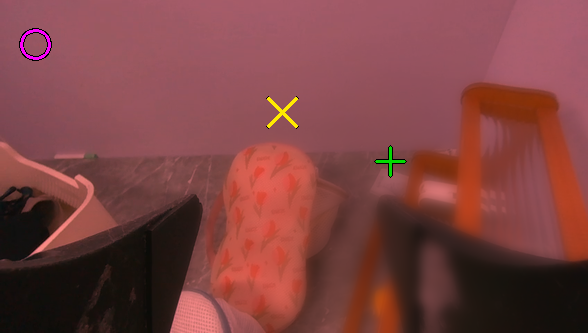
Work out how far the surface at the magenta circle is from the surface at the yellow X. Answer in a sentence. The vector from the surface at the magenta circle to the surface at the yellow X has a length of 519 mm.
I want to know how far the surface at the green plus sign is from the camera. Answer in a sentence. The distance between the lens and the surface at the green plus sign is 735 mm.
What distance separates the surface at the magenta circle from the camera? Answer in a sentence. As far as I can tell, the surface at the magenta circle is 604 mm from the camera.
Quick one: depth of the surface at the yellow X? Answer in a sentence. The surface at the yellow X has a depth from the camera of 700 mm.
